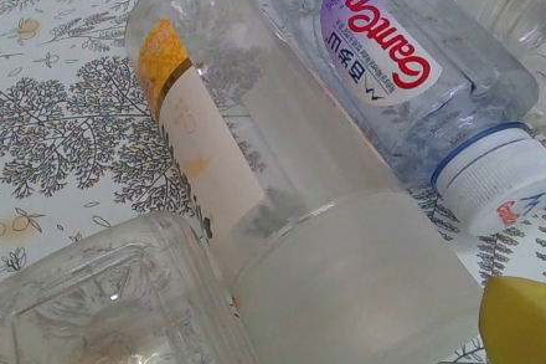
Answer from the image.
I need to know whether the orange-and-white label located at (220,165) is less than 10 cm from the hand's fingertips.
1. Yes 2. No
1

